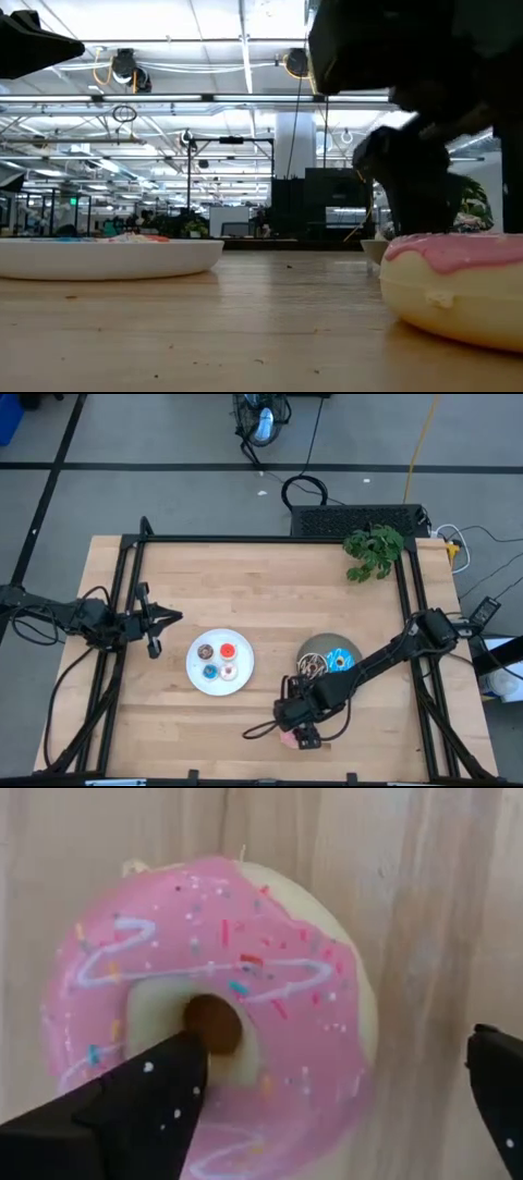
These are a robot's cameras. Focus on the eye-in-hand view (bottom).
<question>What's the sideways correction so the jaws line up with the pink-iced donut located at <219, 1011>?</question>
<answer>3.0 cm to the left.</answer>
